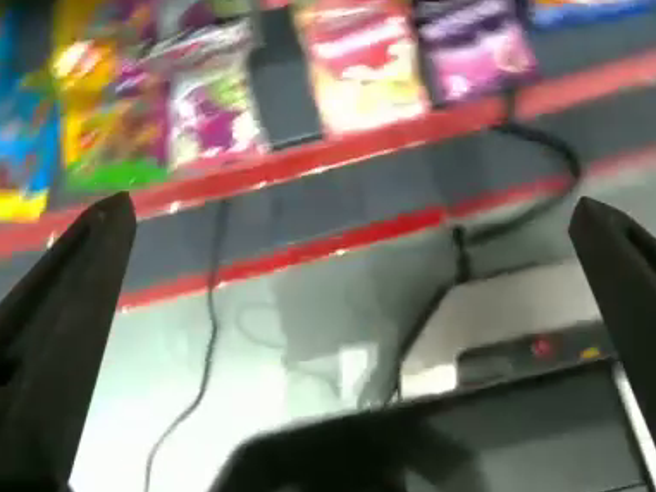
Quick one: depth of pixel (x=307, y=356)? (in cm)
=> 106.9
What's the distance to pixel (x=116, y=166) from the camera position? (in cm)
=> 58.1
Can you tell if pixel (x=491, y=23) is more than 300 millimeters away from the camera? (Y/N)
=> Y
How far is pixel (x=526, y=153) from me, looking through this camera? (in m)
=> 1.032
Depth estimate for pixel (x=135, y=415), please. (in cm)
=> 103.6
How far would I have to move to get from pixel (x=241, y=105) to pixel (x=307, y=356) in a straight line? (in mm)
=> 597
